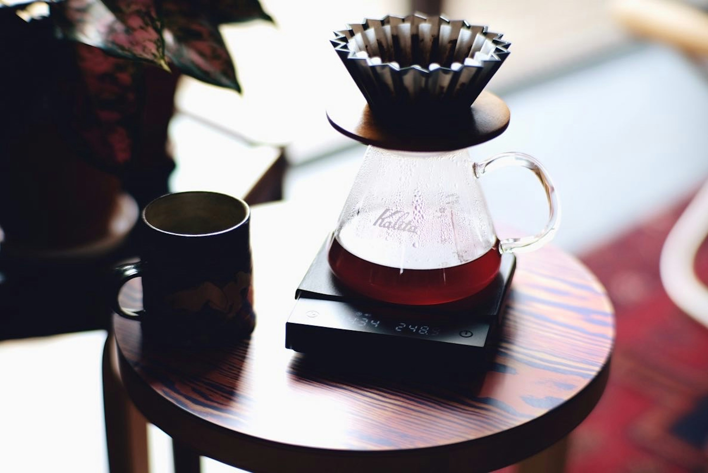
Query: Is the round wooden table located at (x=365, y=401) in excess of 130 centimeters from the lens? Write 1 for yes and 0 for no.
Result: 0
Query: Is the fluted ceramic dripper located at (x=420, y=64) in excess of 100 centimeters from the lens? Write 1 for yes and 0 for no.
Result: 0
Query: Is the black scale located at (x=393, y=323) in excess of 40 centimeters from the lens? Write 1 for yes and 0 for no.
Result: 1
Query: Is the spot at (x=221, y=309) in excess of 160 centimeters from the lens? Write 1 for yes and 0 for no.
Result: 0
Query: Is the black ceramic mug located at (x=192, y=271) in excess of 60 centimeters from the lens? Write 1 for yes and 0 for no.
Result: 1
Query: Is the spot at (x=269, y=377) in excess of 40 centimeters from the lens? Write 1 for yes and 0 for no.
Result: 1
